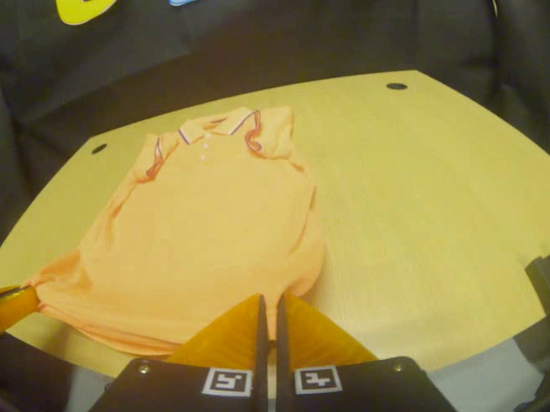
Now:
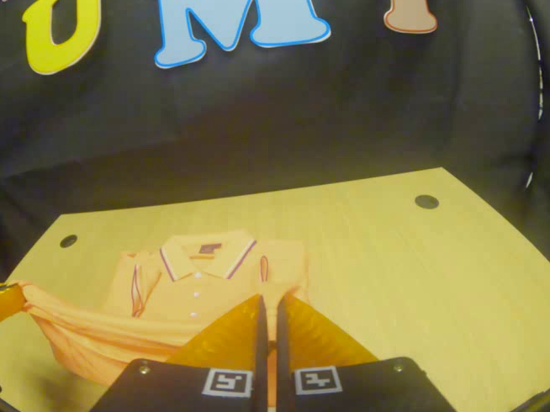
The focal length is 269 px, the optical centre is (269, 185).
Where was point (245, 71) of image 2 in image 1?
[238, 0]
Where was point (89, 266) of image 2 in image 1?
[119, 155]
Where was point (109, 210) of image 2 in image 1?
[135, 123]
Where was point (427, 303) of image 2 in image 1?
[390, 138]
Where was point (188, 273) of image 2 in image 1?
[200, 136]
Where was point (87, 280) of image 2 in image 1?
[117, 162]
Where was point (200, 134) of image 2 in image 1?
[208, 48]
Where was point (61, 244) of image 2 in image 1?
[93, 152]
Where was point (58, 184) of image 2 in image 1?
[89, 109]
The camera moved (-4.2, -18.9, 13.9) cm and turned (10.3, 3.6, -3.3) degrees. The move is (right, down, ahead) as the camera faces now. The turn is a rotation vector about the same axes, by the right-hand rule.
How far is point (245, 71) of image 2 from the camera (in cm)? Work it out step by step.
Match in image 1: (238, 0)
Lens distortion: too large to triangulate
Depth by eye ~ 47.5 cm
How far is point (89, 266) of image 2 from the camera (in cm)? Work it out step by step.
Match in image 1: (119, 155)
Lens distortion: too large to triangulate
Depth by eye ~ 42.9 cm
